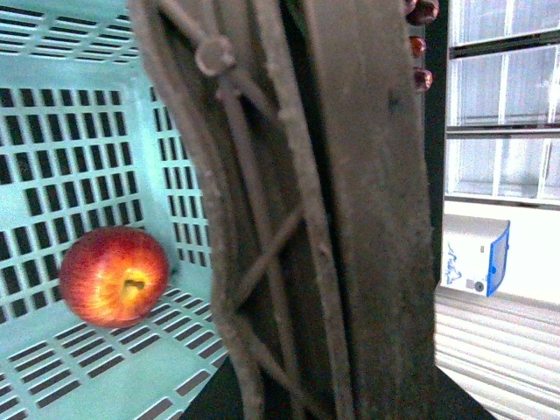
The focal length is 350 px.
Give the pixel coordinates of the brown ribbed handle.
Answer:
(332, 211)

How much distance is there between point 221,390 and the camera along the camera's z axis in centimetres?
5.9

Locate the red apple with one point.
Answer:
[114,277]

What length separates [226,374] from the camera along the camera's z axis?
6.3 centimetres
